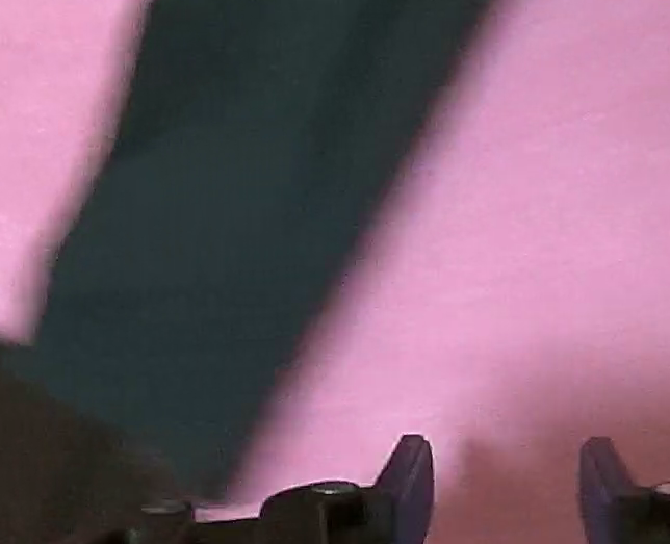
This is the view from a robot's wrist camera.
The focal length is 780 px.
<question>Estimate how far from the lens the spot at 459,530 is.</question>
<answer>178 mm.</answer>
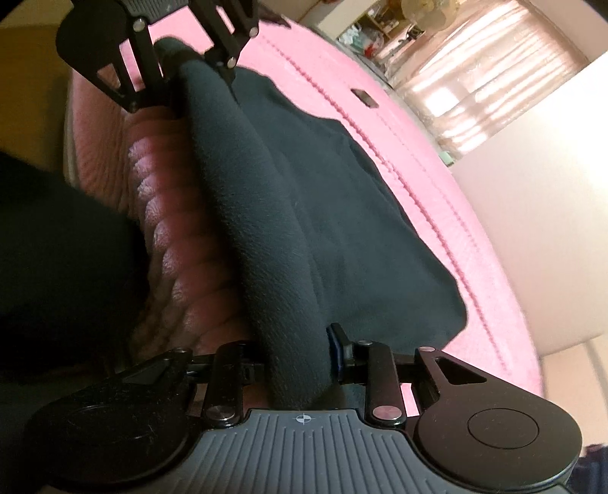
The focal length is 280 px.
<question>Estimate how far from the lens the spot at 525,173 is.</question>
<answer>1058 mm.</answer>
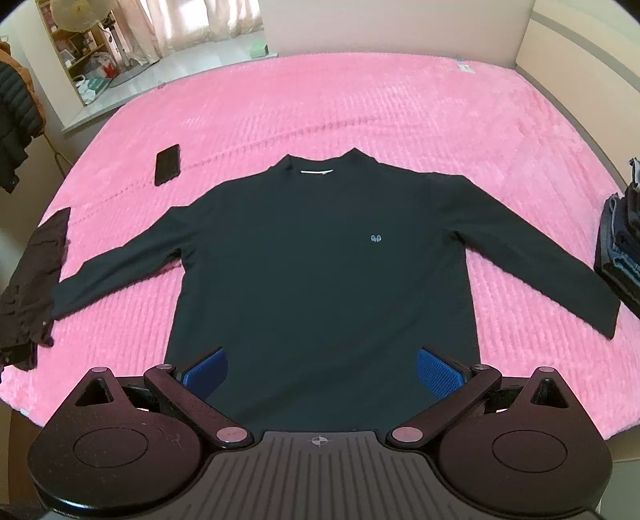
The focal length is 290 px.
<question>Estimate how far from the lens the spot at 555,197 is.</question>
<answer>541 mm.</answer>
